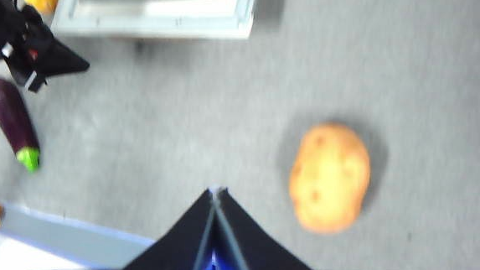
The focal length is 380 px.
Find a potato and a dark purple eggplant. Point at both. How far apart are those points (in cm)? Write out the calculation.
Potato: pixel (331, 175), depth ≈ 31.3 cm
Dark purple eggplant: pixel (12, 122), depth ≈ 53.8 cm
Gap in the image plane ≈ 38.7 cm
Depth gap = 53.8 − 31.3 = 22.5 cm
Straight-line distance = √(gap in the image plane² + depth gap²) = √(38.7² + 22.5²) = 44.8 cm
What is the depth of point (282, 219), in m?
0.378
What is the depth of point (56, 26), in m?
0.503
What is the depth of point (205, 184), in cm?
42.3
